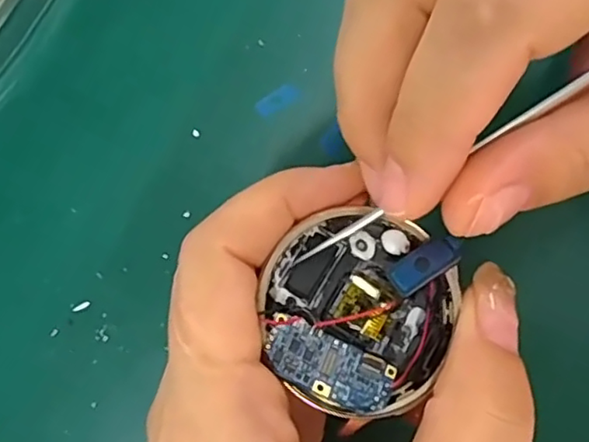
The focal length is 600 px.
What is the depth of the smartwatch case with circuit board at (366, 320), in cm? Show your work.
Opposite edges: (357, 206), (357, 420)
True size: about 4.7 cm
Size in the image = 420 - 206 = 214 px
Distance from the camera = focal length * true size / size in the image = 600 * 4.7 / 214 = 13.2 cm
